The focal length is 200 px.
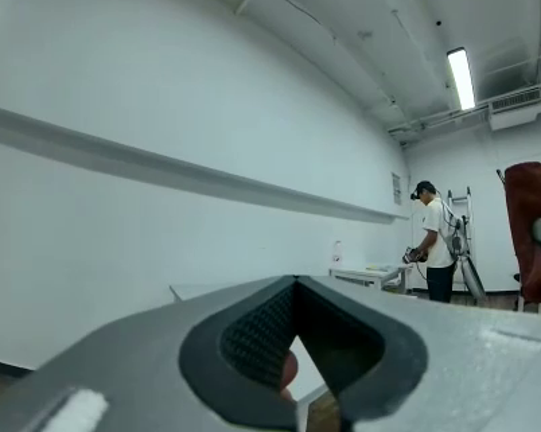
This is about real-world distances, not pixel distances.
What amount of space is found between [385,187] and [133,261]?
10.015 feet

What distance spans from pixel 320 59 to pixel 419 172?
2.89 metres

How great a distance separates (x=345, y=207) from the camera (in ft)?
7.46

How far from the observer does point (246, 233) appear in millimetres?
1539

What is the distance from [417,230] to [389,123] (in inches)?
80.02

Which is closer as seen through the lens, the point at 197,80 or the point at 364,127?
the point at 197,80

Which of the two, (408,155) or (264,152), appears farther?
(408,155)

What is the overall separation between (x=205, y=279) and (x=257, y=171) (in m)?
0.82

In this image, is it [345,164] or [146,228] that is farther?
[345,164]

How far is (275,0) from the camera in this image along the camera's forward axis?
1.18 metres

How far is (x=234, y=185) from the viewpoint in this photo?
4.902 ft

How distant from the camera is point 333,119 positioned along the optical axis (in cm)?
204.2

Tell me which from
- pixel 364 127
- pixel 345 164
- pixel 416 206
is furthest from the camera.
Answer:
pixel 416 206

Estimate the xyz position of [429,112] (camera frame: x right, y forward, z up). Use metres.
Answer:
(2.745, 2.554, 1.687)

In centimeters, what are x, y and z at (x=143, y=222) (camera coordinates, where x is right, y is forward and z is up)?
(-75.0, 113.2, -6.2)

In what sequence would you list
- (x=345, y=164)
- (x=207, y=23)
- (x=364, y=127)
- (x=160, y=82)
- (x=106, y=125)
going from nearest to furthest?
(x=106, y=125) → (x=160, y=82) → (x=207, y=23) → (x=345, y=164) → (x=364, y=127)

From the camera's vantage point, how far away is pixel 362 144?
2391mm

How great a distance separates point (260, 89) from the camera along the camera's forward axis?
1.47m

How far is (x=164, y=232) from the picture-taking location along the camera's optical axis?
1.21 metres

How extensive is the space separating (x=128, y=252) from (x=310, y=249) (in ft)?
4.75

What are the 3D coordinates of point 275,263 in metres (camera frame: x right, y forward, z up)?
(0.036, 1.680, -0.387)

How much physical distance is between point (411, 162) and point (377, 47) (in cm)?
250.7

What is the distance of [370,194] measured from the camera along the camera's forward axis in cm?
241.8
